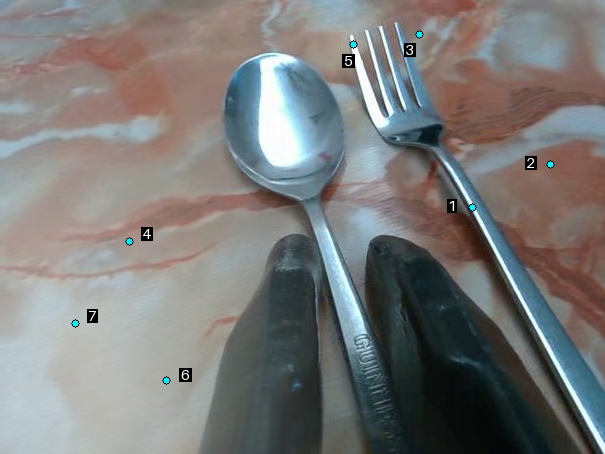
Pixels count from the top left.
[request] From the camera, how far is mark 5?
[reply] 16.6 centimeters
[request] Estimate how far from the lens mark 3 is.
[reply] 17.3 centimeters
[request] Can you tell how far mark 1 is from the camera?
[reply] 11.1 centimeters
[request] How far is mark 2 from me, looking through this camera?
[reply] 12.3 centimeters
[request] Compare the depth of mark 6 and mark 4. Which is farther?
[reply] mark 4
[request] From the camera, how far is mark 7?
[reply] 10.9 centimeters
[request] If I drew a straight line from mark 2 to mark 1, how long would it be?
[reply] 3.6 centimeters
